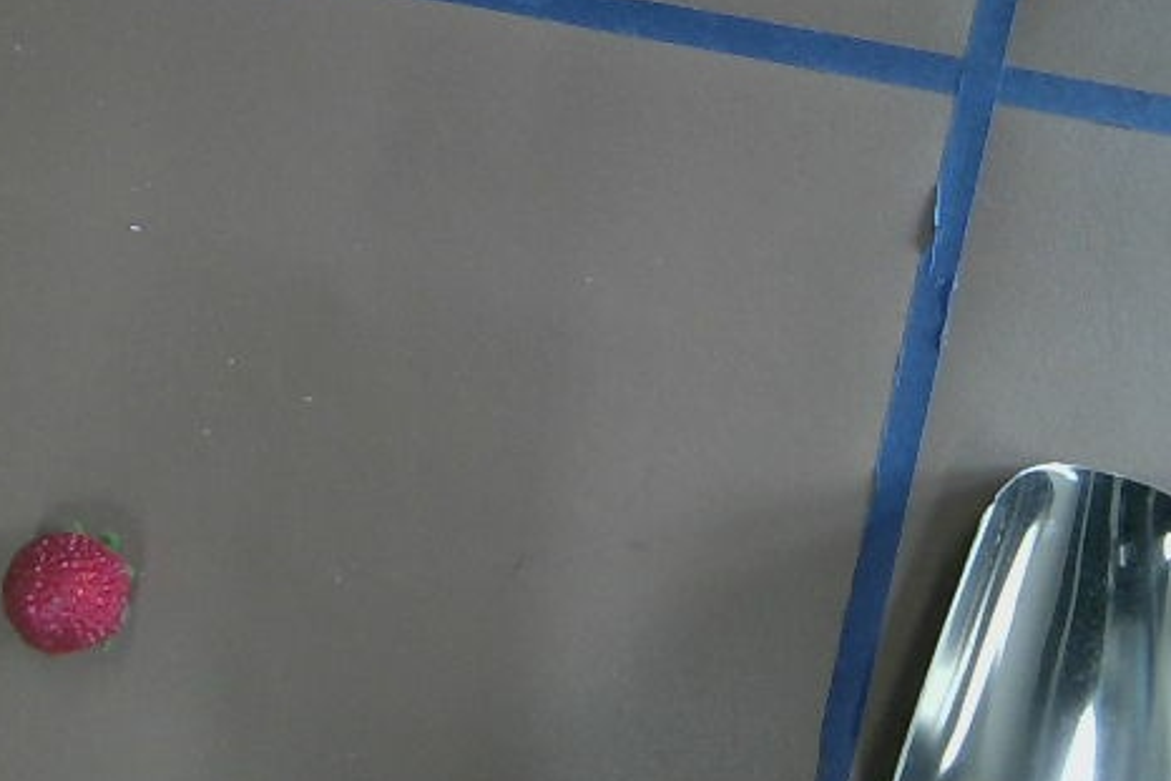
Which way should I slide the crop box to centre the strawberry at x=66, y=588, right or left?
left

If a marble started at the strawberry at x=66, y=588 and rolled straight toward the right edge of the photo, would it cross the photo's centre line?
yes

